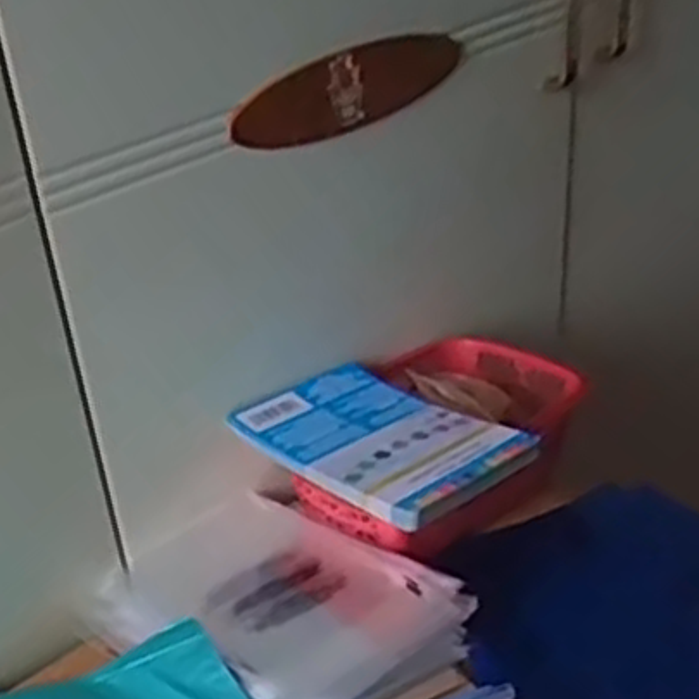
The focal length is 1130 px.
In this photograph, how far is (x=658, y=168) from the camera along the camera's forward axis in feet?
3.030

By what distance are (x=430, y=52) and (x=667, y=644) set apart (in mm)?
430

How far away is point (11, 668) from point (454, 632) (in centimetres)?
28.8

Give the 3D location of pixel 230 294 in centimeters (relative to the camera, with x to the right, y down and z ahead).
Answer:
(-8.3, -3.6, 79.1)

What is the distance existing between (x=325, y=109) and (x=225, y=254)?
0.114m

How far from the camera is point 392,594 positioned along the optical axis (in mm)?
714

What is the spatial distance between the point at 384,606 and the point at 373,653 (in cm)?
3.1

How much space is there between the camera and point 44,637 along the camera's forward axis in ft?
2.337

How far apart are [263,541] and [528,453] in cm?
21.3

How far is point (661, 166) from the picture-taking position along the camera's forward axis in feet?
3.018

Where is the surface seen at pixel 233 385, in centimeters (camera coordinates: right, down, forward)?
(-8.4, 2.8, 81.6)

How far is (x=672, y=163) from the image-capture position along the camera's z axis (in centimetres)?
90.8

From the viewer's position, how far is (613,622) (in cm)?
75.7

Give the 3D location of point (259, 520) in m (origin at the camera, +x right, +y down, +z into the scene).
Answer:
(-0.067, 0.127, 0.824)

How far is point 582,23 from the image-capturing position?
0.969m

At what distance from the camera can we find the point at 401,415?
31.15 inches

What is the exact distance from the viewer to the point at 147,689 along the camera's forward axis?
654 mm

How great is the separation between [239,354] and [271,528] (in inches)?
5.12
